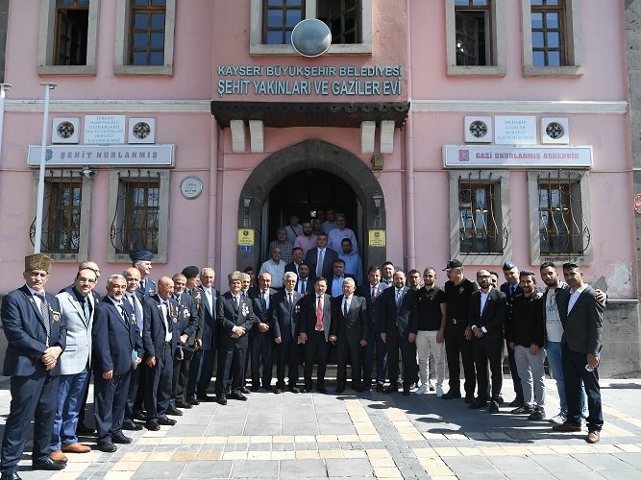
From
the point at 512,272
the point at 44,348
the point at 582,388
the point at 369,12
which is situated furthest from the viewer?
the point at 369,12

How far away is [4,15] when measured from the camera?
982cm

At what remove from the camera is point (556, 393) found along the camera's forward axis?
26.5ft

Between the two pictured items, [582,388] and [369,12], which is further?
[369,12]

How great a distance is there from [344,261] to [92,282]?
186 inches

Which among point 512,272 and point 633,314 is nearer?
point 512,272

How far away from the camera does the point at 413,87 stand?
32.2 ft

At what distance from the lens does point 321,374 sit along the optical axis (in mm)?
7939

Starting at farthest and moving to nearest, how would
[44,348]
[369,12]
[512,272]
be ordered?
[369,12], [512,272], [44,348]

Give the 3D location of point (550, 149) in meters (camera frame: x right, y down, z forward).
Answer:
(4.24, -1.68, 9.56)

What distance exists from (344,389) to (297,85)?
204 inches

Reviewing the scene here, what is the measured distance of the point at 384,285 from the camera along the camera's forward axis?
8.36 m

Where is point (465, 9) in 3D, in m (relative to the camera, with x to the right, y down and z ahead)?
(2.85, -4.53, 10.13)

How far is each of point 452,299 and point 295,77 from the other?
4.65 m

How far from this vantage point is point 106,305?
547cm

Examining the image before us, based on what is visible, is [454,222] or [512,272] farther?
[454,222]

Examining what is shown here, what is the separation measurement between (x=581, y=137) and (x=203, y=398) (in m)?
8.17

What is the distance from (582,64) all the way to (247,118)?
641cm

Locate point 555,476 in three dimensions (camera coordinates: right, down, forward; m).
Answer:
(2.10, 2.12, 4.62)

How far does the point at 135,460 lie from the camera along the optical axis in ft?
16.4

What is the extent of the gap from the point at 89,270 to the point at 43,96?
610 cm

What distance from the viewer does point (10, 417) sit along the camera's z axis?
175 inches

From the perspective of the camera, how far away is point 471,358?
7.43 m
